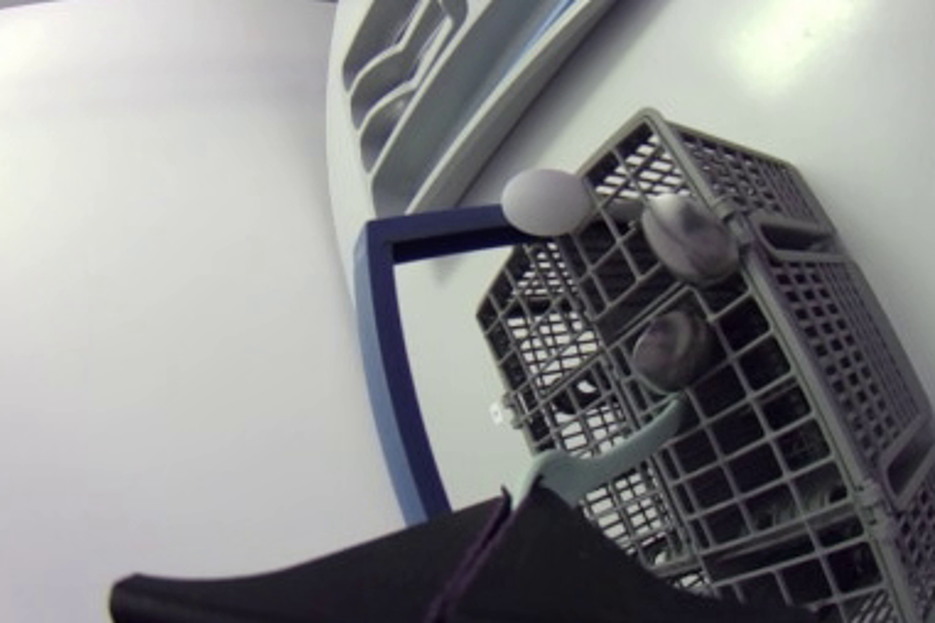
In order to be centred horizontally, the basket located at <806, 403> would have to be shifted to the left.
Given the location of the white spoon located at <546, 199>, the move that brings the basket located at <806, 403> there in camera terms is 8.1 centimetres left, 7.5 centimetres up and 4.8 centimetres forward.
